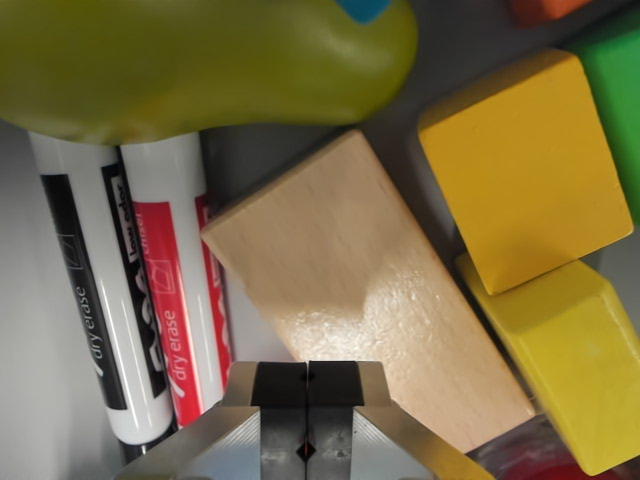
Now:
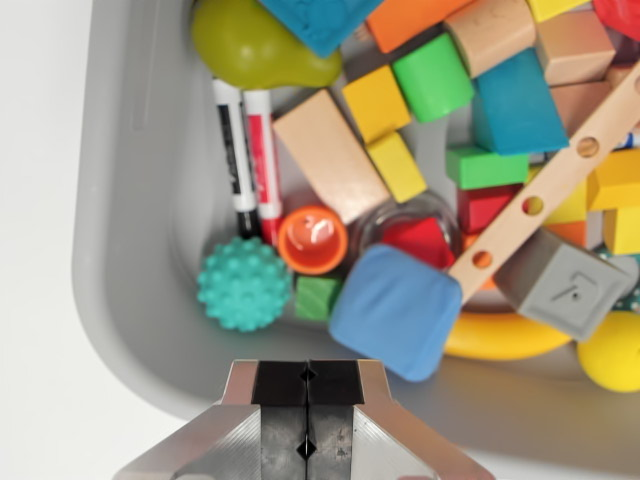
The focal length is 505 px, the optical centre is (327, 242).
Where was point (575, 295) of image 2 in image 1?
out of view
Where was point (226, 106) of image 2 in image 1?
[65, 178]
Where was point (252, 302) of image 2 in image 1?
out of view
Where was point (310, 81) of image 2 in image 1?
[316, 108]
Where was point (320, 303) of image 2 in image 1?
out of view
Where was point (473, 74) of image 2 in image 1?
out of view
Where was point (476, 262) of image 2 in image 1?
out of view
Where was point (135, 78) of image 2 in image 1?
out of view
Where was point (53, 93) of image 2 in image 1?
out of view
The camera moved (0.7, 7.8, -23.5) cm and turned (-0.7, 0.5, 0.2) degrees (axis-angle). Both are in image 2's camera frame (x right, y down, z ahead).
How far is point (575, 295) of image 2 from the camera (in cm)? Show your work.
Same point in image 1: out of view, so can't triangulate
Depth ≈ 33.8 cm
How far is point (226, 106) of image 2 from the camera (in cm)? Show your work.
Same point in image 1: (65, 178)
Lens distortion: small
With the camera's turn undone = (65, 178) rotated by (0.7, -0.5, -0.2) degrees = (59, 172)
Shift in x = 59 − 226 = -167 px
Pixels from centre = 59 − 327 = -268 px
Depth = (focal length × move right − pixels from centre × move ahead) ÷ shift = (505 × 0.7 − (-268) × (-23.5)) ÷ (-167) = (353.5 − 6298) ÷ (-167) = -5944.5 ÷ (-167) = 35.6 cm
